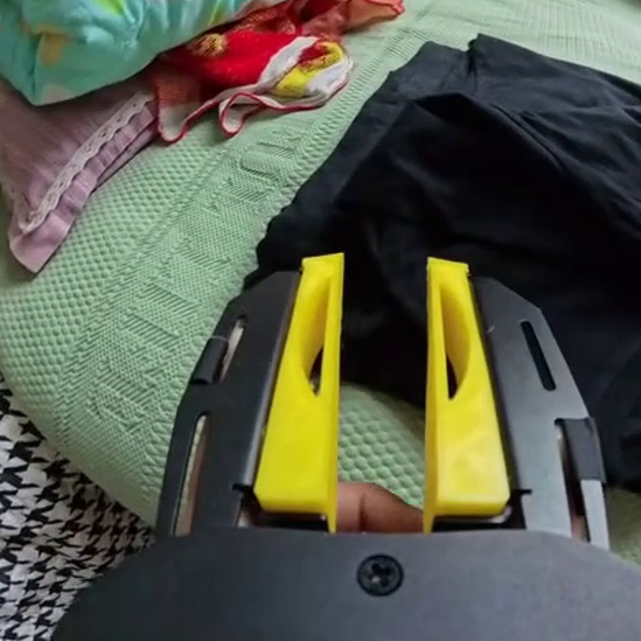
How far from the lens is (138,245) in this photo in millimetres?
297

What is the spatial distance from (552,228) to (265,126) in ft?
0.91

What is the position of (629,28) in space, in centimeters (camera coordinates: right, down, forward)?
(57.9, -56.5, 43.9)

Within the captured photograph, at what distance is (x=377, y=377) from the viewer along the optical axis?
241 millimetres

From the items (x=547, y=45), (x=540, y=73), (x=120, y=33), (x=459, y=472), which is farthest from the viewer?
(x=547, y=45)

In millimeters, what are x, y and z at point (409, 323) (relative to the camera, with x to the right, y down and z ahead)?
(53, 2, 226)

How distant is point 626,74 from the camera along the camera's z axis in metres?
0.35

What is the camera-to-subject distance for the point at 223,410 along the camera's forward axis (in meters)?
0.08

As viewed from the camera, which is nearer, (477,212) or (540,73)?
(477,212)

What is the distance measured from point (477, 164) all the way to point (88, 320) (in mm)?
308

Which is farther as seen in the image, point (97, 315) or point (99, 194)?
point (99, 194)

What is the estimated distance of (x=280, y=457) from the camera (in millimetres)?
74

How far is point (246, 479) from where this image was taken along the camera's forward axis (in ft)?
0.23

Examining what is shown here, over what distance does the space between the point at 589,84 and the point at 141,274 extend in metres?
0.49

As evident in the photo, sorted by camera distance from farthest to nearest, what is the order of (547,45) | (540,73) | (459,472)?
(547,45) → (540,73) → (459,472)

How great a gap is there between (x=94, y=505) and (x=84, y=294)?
0.26 metres

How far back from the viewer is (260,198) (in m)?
0.31

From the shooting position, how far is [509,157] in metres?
0.23

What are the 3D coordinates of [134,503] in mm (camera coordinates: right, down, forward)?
(-143, 138, 260)

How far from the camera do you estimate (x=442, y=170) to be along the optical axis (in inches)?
9.34

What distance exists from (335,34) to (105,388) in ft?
1.57

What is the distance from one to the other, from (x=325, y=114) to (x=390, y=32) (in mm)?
224

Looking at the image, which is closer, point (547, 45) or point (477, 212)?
point (477, 212)
